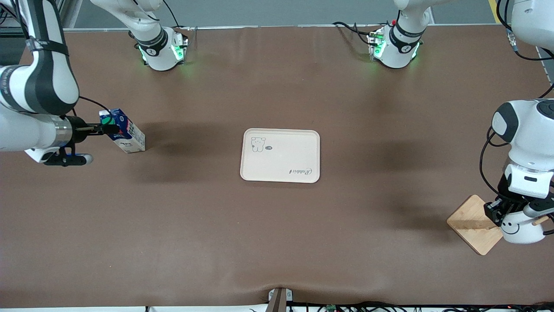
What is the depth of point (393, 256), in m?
0.991
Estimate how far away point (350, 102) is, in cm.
121.1
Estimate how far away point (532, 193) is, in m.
0.611
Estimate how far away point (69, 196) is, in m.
1.090
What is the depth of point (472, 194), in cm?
106.4
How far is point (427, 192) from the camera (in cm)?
106.6
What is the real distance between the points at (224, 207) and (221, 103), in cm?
44.6
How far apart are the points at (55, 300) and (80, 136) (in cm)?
61.9
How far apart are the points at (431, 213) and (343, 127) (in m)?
0.456
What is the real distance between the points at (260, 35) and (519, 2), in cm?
96.9
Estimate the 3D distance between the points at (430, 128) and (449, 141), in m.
0.086
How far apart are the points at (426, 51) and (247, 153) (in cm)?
92.9
